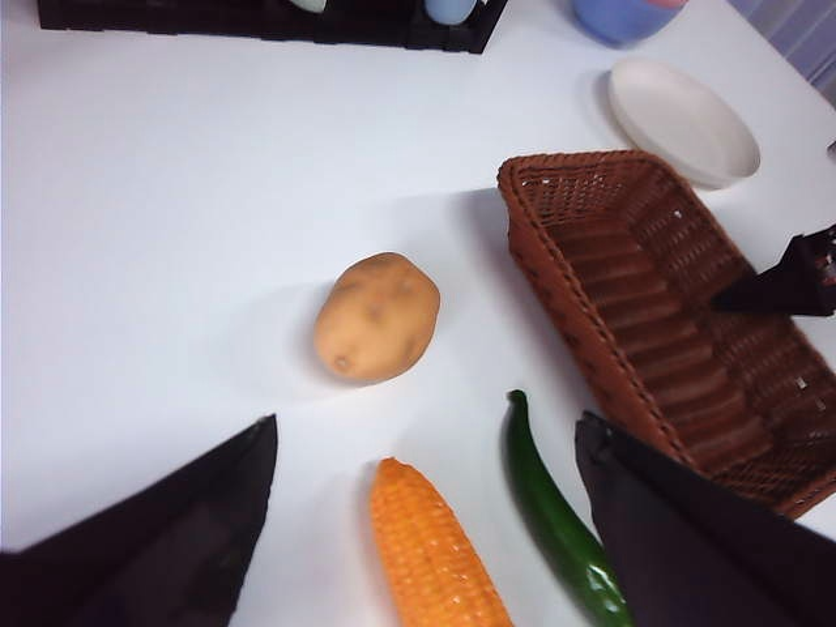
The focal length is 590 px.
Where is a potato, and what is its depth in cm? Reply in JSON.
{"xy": [375, 319], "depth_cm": 32.0}
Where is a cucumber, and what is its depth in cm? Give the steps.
Location: (554, 521)
Opposite edges: (532, 529), (573, 508)
Span in the image = sqrt((573 - 532)**2 + (529 - 508)**2) = 46 px
Actual span ~ 2.6 cm
Depth = focal length * actual span / span in the image = 590 * 2.6 / 46 = 33.3 cm
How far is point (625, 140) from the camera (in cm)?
64.8
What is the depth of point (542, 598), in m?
0.338
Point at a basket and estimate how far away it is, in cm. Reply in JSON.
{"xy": [614, 261], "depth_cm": 49.3}
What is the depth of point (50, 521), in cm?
27.2
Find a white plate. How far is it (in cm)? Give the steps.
Location: (682, 118)
Opposite edges: (610, 75), (754, 172)
Span in the image = sqrt((754 - 610)**2 + (172 - 75)**2) = 174 px
Actual span ~ 19.2 cm
Depth = focal length * actual span / span in the image = 590 * 19.2 / 174 = 65.1 cm
